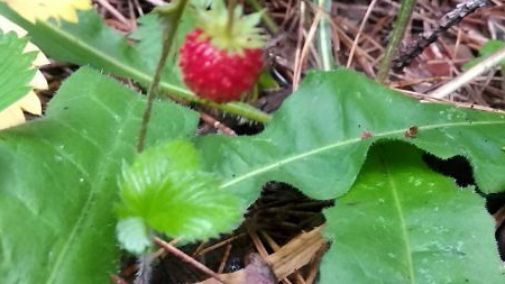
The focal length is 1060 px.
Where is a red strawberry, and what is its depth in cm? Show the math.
Pixel: (222, 56)
Opposite edges: (207, 99), (238, 9)
Span in the image = √((238 − 207)² + (99 − 9)²) = 95 px
Actual span ≈ 1.3 cm
Distance = focal length × actual span ÷ span in the image = 1060 × 1.3 ÷ 95 = 14.5 cm
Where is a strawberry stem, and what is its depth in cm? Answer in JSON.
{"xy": [168, 42], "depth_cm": 14.8}
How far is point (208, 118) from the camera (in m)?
0.20
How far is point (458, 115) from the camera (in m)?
0.18
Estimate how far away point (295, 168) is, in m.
0.18
